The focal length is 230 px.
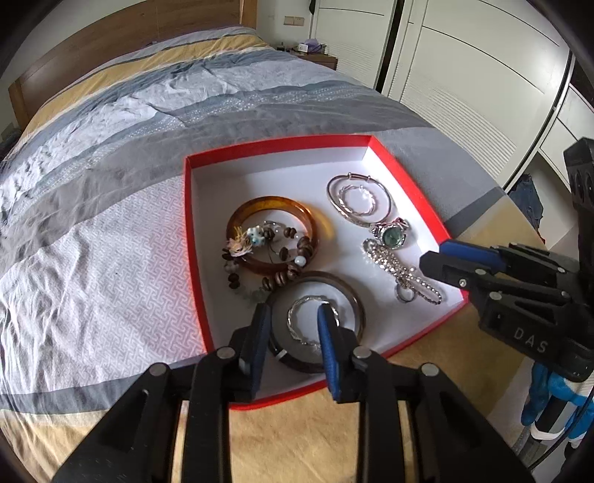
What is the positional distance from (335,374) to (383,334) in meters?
0.104

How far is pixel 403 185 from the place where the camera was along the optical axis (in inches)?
8.23

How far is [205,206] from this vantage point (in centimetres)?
19.9

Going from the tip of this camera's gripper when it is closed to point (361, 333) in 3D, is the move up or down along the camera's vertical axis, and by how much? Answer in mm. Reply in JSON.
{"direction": "down", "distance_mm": 26}

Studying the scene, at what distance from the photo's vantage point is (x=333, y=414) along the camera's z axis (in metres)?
0.120

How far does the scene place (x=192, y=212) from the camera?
0.171 meters

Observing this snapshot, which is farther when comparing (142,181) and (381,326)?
(142,181)

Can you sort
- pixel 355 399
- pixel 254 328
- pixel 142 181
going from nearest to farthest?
1. pixel 355 399
2. pixel 254 328
3. pixel 142 181

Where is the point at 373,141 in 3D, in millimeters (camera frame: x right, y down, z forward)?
(91, -125, 230)

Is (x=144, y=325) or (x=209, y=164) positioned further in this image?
(x=209, y=164)

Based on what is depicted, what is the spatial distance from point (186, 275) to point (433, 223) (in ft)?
0.722

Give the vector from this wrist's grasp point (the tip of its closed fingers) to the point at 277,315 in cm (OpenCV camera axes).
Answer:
(-1.2, 1.2, 2.8)

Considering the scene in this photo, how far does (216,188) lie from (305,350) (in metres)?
0.168

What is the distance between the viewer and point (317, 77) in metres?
0.481

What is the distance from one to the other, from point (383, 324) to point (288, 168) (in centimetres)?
17.9

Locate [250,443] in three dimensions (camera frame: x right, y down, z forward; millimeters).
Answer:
(-28, 125, 106)

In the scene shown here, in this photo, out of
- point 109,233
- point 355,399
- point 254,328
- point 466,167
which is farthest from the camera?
point 466,167

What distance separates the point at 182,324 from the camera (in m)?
0.147

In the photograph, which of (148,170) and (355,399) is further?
(148,170)

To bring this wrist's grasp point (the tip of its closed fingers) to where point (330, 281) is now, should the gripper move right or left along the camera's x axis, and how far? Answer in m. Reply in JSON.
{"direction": "right", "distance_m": 0.028}

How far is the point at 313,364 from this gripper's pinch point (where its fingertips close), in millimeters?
46

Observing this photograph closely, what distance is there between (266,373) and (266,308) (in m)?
0.058

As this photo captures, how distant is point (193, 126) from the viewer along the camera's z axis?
28.8cm

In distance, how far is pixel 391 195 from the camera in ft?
0.758

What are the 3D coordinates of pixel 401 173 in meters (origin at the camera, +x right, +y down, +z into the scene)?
(0.110, -0.079, 0.207)

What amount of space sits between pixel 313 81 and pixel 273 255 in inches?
20.27

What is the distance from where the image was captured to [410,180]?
0.197m
